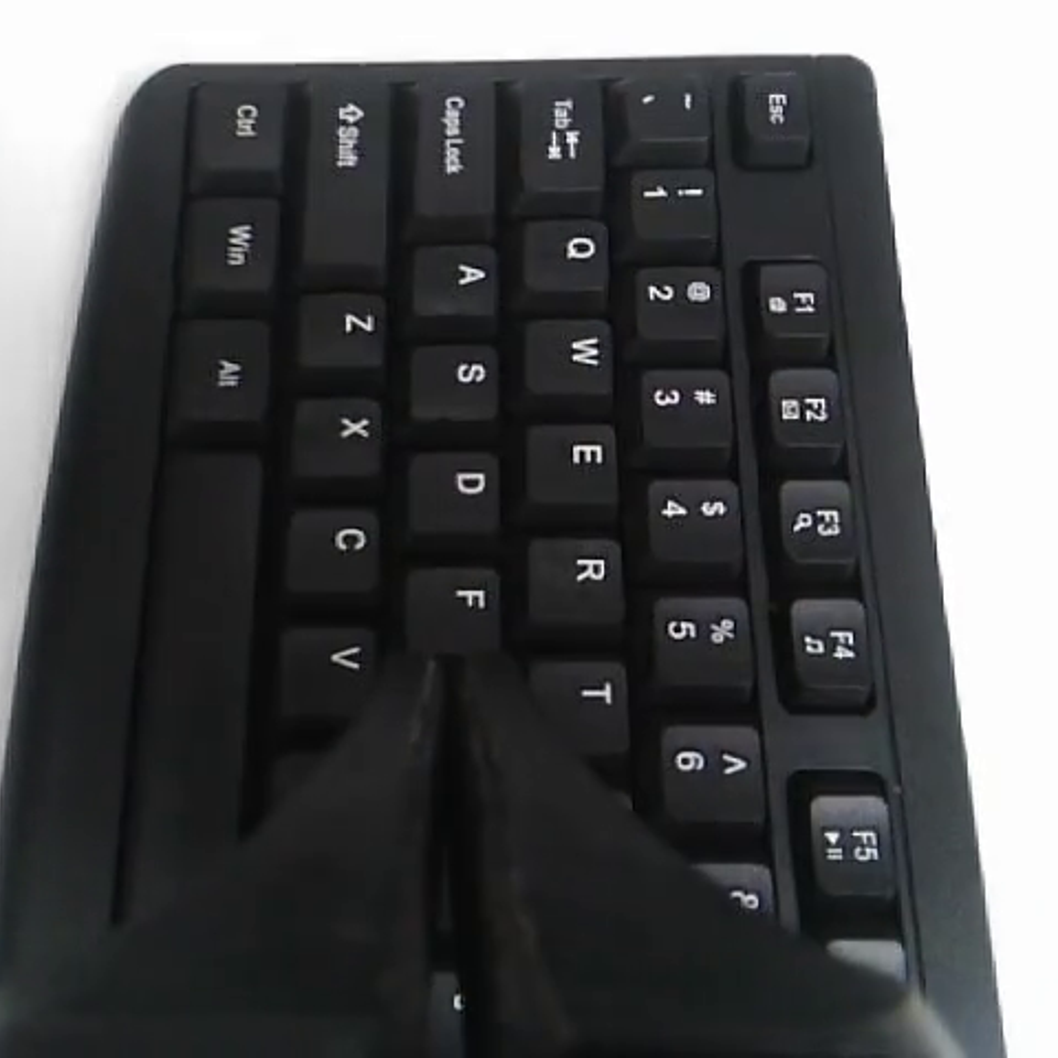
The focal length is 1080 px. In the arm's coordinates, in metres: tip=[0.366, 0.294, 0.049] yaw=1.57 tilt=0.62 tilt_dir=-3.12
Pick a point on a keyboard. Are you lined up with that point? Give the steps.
Keyboard: pixel (468, 358)
Spot straight below the gripper: (443, 784)
Error right in the picture ≈ 0.004 m
Error up in the picture ≈ 0.068 m
Picture right, in the arm's axes = (cos(yaw), sin(yaw)) = (cos(1.57), sin(1.57)) = (0.001, 1.000)
Picture up, in the arm's axes = (-sin(yaw), cos(yaw)) = (-1.000, 0.001)
Move = error right · picture right + error up · picture up = 0.004 · (0.001, 1.000) + 0.068 · (-1.000, 0.001) = (-0.068, 0.004) m
New position = tip + move = (0.366, 0.294) + (-0.068, 0.004) = (0.298, 0.298) m
Distance to move = √((-0.068)² + 0.004²) = 0.068 m
Lined up (within 0.02 m)? 0.068 ≥ 0.02, so no
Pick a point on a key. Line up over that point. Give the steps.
Key: pixel (351, 137)
Spot straight below the gripper: (443, 784)
Error right in the picture ≈ -0.017 m
Error up in the picture ≈ 0.110 m
Picture right, in the arm's axes = (cos(yaw), sin(yaw)) = (cos(1.57), sin(1.57)) = (0.001, 1.000)
Picture up, in the arm's axes = (-sin(yaw), cos(yaw)) = (-1.000, 0.001)
Move = error right · picture right + error up · picture up = -0.017 · (0.001, 1.000) + 0.110 · (-1.000, 0.001) = (-0.110, -0.017) m
New position = tip + move = (0.366, 0.294) + (-0.110, -0.017) = (0.256, 0.277) m
Distance to move = √((-0.110)² + (-0.017)²) = 0.111 m
Lined up already (within 0.02 m)? 0.111 ≥ 0.02, so no
